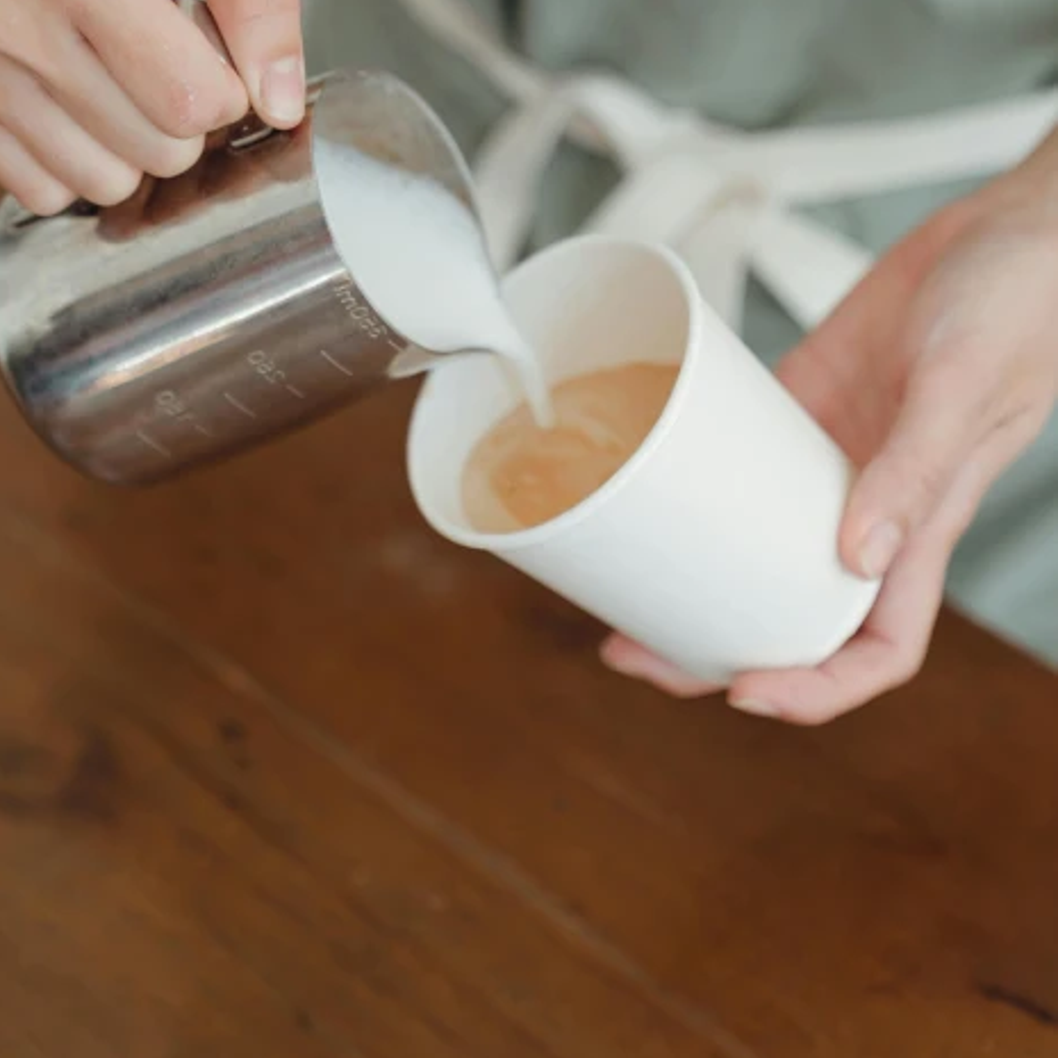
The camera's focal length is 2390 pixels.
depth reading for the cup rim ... 430 millimeters.
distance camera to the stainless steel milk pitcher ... 447 millimeters.
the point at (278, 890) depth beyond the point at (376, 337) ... 71 millimeters.
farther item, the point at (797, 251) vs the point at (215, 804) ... The point at (797, 251).
